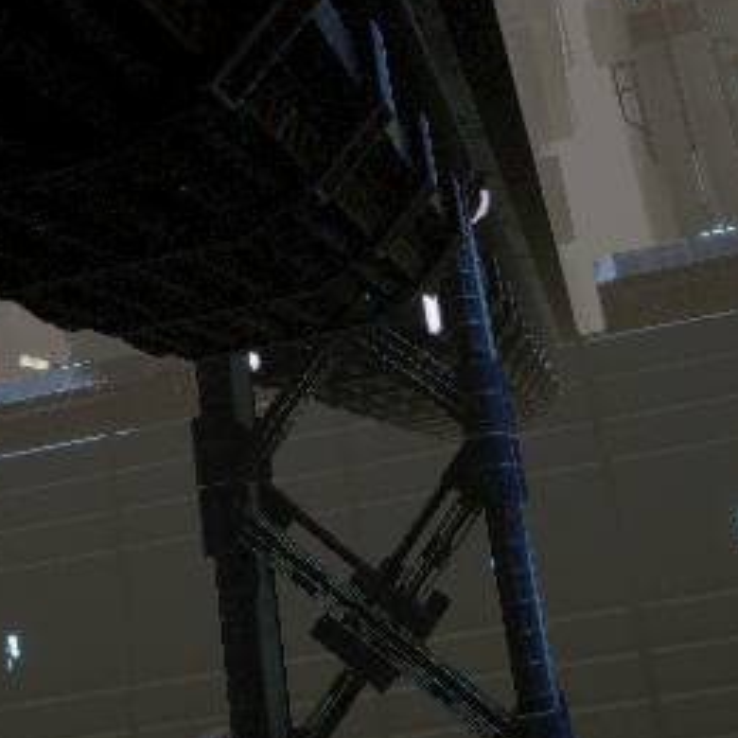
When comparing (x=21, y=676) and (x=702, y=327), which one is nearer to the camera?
(x=702, y=327)

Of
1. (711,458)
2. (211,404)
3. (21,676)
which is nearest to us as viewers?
(211,404)

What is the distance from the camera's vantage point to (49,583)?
23.8 meters

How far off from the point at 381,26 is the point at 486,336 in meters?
3.67

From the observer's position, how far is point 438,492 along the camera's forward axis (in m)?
8.35

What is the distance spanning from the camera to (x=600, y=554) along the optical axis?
20553 millimetres

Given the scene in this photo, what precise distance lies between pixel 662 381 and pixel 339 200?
16.5 meters

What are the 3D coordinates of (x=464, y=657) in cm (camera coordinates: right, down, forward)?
(225, 632, 2090)

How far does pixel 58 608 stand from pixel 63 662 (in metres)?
1.27

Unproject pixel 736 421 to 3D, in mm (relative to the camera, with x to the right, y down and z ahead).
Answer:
(8331, 1121, 19879)

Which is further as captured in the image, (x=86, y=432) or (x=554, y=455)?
(x=86, y=432)

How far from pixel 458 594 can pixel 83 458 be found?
10041 mm

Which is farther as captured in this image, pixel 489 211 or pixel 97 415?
pixel 97 415

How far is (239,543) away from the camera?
8.73m

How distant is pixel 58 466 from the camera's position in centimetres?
2421

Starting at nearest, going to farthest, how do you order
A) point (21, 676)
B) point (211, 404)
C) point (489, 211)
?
point (211, 404), point (489, 211), point (21, 676)

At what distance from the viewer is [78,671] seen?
23.6 meters

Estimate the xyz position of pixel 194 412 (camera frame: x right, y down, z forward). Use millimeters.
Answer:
(-4289, 983, 23887)

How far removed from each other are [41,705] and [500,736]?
1853cm

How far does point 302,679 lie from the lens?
21.8m

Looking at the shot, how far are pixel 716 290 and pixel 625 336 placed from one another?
99.1 inches

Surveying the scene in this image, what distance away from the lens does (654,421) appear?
20373mm

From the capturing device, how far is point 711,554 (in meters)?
19.9
